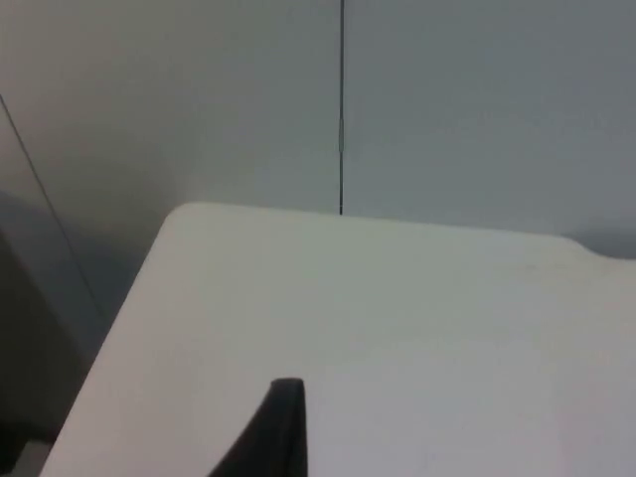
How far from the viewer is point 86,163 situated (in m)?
0.77

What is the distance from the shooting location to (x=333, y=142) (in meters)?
0.69

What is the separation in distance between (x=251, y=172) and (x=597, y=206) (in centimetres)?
40.6

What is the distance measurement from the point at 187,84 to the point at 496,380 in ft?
1.45

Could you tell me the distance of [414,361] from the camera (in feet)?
2.01

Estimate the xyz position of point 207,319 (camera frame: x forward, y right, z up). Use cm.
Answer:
(64.8, -12.2, -7.4)

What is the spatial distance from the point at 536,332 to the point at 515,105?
0.772 ft

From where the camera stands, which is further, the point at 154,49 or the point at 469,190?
the point at 469,190

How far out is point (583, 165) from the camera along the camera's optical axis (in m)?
0.67

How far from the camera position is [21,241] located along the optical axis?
0.92 metres

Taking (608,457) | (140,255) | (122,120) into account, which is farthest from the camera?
(140,255)

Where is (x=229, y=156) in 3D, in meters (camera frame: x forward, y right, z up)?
(0.728, -0.111, 0.111)

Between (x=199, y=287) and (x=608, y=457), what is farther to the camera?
(x=199, y=287)

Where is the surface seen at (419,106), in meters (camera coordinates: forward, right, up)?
(0.639, 0.103, 0.149)

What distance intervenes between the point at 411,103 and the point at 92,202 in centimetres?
45.2

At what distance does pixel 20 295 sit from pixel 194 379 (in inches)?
22.73

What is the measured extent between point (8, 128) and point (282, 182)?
34.1 centimetres

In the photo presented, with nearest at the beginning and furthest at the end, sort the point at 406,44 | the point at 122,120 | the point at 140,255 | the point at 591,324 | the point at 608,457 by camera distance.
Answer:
the point at 608,457
the point at 406,44
the point at 591,324
the point at 122,120
the point at 140,255

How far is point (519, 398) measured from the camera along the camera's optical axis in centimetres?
58.3

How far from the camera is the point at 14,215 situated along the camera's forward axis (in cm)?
87.1

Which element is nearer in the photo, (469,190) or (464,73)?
(464,73)

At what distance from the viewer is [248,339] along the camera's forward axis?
0.63 m

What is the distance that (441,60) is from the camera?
0.60 m
